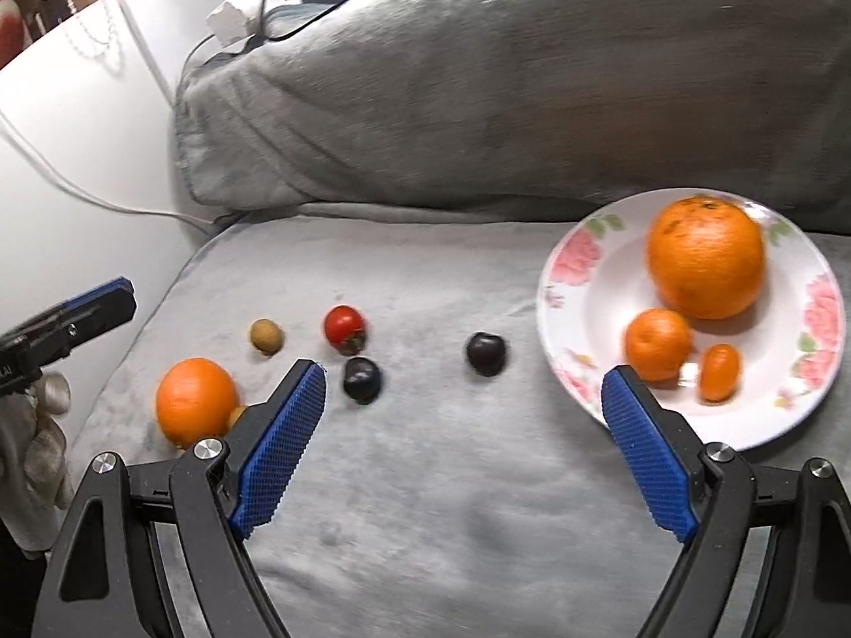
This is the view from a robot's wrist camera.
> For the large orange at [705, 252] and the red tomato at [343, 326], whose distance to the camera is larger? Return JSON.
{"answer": "red tomato"}
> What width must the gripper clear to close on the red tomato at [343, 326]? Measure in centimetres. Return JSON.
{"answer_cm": 3.4}
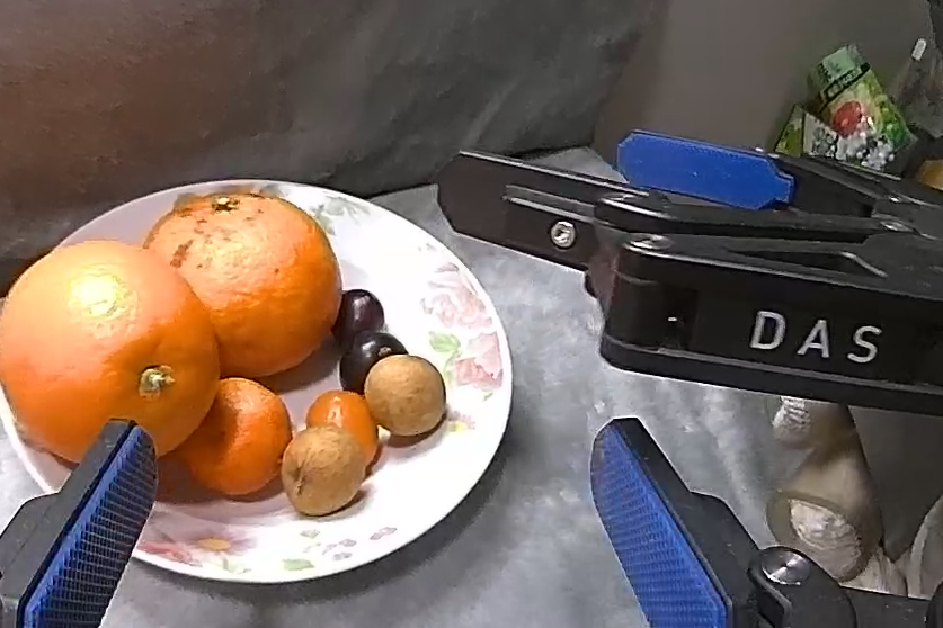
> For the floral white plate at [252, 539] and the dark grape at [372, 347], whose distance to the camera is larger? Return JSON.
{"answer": "dark grape"}
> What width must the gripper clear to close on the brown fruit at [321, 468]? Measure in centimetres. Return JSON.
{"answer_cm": 2.6}
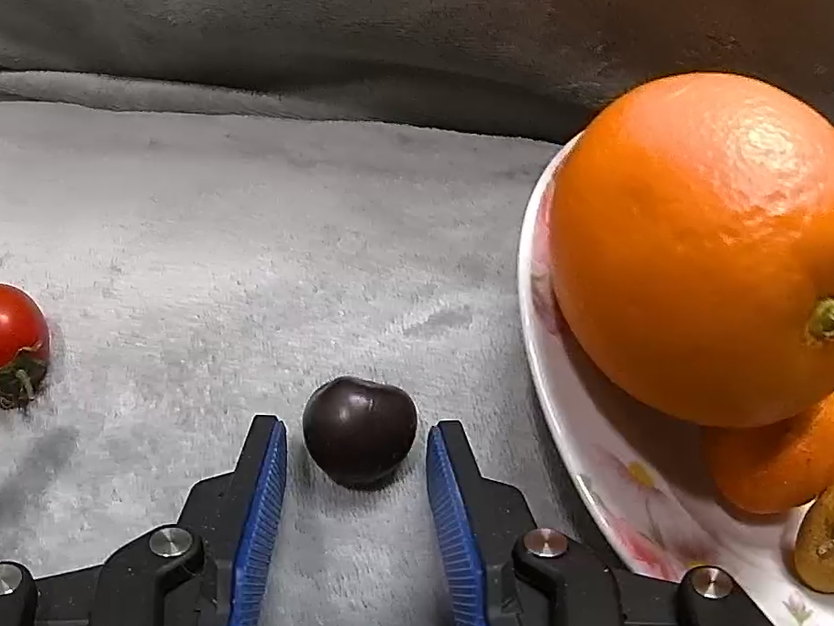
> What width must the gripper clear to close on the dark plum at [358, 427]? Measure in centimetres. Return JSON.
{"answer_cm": 2.4}
